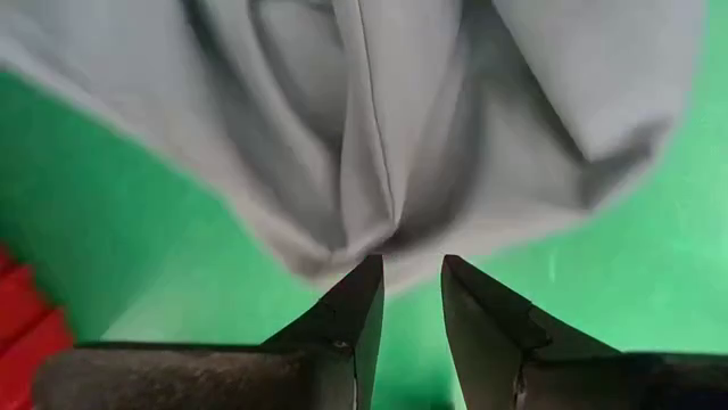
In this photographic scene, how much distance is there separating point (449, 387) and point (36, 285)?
25.6 cm

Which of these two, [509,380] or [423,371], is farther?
[423,371]

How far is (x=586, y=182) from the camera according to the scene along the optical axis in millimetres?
154

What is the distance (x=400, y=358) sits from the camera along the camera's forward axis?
214mm

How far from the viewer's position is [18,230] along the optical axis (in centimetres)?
20.2

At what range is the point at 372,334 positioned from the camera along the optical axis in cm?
8.0

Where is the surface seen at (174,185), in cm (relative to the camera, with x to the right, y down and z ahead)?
(-9.4, -1.2, 17.9)

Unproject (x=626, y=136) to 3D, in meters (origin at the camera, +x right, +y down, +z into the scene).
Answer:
(0.101, -0.028, 0.142)

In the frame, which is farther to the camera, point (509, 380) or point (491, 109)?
point (491, 109)

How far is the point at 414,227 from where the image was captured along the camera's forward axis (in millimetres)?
172

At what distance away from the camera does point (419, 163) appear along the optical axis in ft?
0.528

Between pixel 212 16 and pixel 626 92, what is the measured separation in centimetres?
15.8

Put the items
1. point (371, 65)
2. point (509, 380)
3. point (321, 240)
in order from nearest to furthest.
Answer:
1. point (509, 380)
2. point (371, 65)
3. point (321, 240)

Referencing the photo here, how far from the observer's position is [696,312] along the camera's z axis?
0.179 m

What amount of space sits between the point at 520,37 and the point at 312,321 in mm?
121

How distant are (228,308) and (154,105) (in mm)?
117

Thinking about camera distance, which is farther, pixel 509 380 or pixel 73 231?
pixel 73 231

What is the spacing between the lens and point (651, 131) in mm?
142

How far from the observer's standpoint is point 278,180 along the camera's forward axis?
0.170 meters

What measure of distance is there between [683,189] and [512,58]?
9.3cm

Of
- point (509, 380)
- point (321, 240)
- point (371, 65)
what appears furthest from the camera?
point (321, 240)

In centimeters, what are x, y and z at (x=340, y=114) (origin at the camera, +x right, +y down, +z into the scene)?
(-1.1, -4.0, 15.6)

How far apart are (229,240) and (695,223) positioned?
218mm
